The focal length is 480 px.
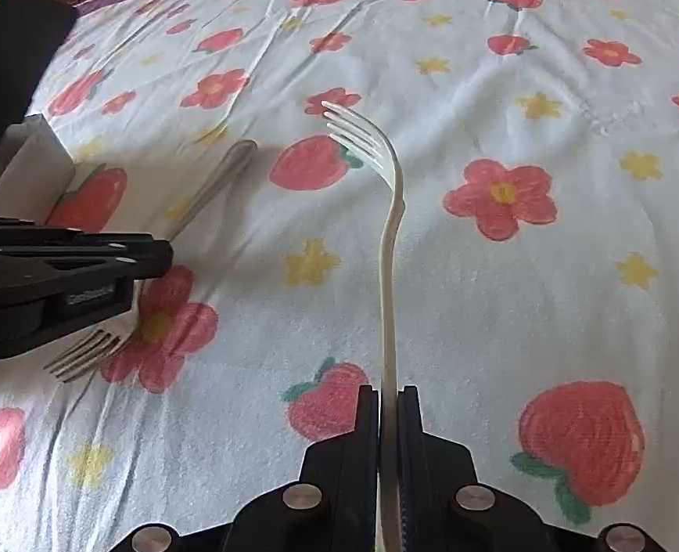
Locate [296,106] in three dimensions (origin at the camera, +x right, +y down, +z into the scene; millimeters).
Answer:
(-30, -112, 308)

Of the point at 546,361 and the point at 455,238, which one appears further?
the point at 455,238

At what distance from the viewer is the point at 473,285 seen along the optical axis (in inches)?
7.86

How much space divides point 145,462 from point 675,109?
0.357m

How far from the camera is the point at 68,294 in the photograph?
129 mm

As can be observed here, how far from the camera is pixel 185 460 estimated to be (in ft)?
0.590

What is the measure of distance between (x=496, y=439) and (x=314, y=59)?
11.85 inches

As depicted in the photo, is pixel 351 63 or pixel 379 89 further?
pixel 351 63

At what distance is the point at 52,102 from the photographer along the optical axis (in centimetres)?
44.3

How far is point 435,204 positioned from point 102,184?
0.233 meters

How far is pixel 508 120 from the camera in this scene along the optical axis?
10.19 inches

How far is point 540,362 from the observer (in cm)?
17.3

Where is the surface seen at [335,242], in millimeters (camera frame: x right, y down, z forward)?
(-2, -16, 230)

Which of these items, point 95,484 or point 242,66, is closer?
point 95,484

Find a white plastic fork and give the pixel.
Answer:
(390, 218)

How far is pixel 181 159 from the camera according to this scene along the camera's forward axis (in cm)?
30.2

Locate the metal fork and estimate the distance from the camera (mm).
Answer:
(214, 191), 273 mm

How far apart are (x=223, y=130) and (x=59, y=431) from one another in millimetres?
214

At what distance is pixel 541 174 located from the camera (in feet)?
0.752
